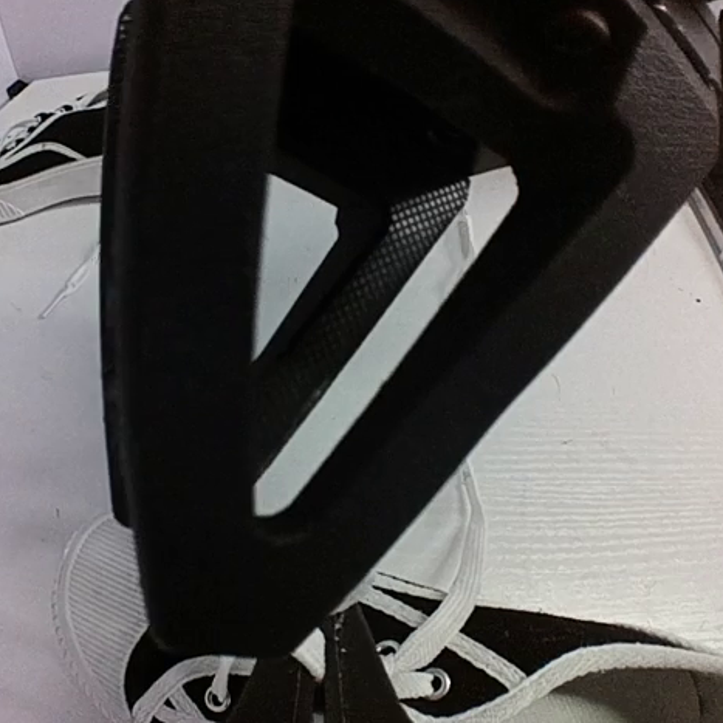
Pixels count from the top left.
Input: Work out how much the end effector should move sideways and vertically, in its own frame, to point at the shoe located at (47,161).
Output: 19.4 centimetres left, then 6.3 centimetres up
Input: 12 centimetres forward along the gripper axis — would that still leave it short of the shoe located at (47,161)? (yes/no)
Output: Yes
